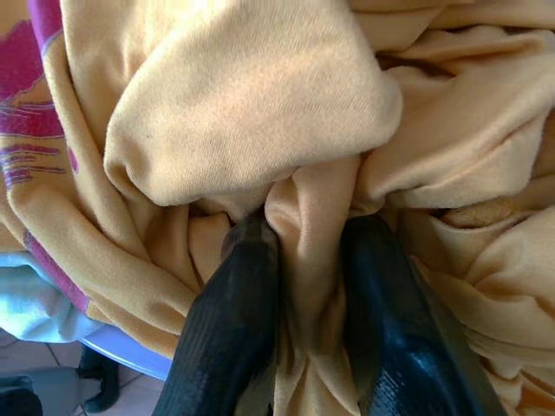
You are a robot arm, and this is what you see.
Out of the spot at pixel x=124, y=304 and the yellow garment @ x=260, y=95, closest to the camera is the yellow garment @ x=260, y=95.
The spot at pixel x=342, y=190 lies at a distance from the yellow garment @ x=260, y=95 of about 24 mm.
The distance separating the spot at pixel x=493, y=304 and the spot at pixel x=516, y=380 is roughly 26 mm.
